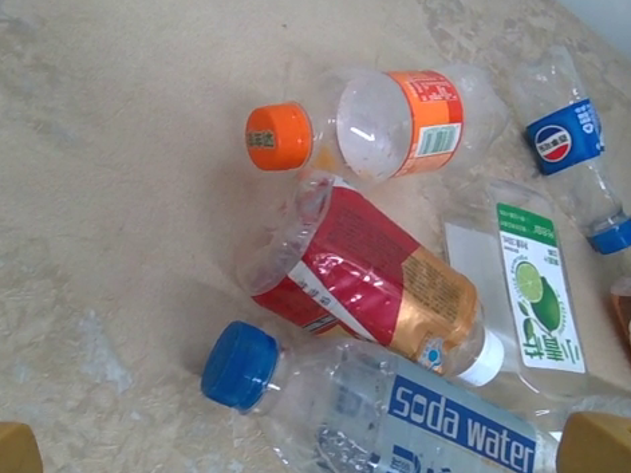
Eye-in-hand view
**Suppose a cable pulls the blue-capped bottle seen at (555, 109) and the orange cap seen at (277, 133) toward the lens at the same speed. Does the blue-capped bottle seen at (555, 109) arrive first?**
no

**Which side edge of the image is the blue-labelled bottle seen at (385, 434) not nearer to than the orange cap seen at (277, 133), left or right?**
left

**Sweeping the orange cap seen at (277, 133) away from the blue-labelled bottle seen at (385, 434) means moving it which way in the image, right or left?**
left

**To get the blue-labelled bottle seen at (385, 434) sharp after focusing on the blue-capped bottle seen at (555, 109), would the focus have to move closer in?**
yes

